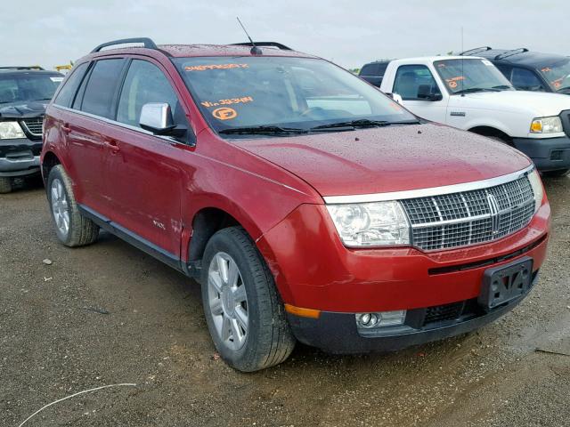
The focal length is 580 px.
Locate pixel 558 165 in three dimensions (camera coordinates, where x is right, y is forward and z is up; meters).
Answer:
(3.15, 6.68, 0.55)

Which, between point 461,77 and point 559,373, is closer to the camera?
point 559,373

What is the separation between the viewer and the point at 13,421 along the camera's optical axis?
9.29 feet

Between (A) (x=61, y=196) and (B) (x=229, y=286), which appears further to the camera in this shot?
(A) (x=61, y=196)

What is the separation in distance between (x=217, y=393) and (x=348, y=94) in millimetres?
2255

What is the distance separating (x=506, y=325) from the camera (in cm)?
364

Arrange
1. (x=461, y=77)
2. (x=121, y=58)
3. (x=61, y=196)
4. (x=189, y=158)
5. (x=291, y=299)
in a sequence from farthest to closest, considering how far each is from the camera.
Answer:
(x=461, y=77) > (x=61, y=196) > (x=121, y=58) > (x=189, y=158) > (x=291, y=299)

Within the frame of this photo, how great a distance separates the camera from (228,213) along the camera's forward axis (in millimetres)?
3014

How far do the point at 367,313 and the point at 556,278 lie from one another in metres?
2.37

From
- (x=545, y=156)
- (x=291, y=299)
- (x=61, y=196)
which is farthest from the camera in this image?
(x=545, y=156)

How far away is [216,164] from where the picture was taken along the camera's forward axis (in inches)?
123

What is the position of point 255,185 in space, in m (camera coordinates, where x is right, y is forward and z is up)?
(-0.15, 2.85, 0.14)

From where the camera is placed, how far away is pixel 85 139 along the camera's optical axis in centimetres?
465

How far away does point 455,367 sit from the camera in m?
3.17

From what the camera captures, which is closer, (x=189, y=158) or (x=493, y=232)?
(x=493, y=232)

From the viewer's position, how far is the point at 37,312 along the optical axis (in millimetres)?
4129

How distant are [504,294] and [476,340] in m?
0.74

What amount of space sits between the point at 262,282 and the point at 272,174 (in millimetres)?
529

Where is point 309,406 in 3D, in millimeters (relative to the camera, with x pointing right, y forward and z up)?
(121, 2873, -958)

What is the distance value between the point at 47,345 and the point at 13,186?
6236 mm

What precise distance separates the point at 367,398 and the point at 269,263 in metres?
0.86

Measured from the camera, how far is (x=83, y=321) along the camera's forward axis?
12.9 ft

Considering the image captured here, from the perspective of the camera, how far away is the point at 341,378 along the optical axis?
3125mm
